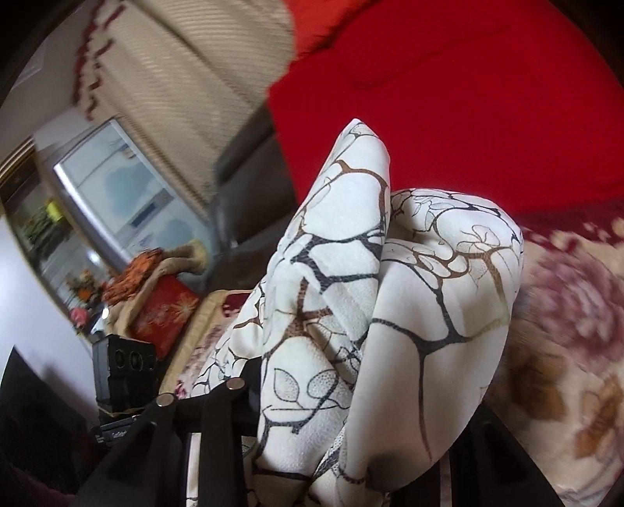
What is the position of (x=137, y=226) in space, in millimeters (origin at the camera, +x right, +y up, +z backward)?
(-934, 257, -991)

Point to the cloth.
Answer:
[390, 312]

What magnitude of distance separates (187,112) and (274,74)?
48.2 cm

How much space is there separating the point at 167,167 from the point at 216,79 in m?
0.644

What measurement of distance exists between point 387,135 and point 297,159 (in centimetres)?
22.2

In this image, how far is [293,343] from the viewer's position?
70mm

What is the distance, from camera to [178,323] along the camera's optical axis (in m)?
0.766

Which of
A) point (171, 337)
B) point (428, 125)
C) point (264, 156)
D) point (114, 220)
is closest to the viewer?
point (428, 125)

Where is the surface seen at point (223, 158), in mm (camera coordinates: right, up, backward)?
(-343, 434, -770)

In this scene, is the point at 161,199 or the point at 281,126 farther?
the point at 161,199

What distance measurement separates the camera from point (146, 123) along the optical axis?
0.873 metres

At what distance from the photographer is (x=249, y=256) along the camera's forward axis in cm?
76.0

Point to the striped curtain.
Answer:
(187, 78)

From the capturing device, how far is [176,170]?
109.9cm

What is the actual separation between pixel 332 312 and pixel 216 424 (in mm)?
52

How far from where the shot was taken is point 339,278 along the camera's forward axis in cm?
7.2

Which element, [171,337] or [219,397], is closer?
[219,397]

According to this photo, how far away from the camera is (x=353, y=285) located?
7.1cm

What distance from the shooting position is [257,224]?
74.0cm
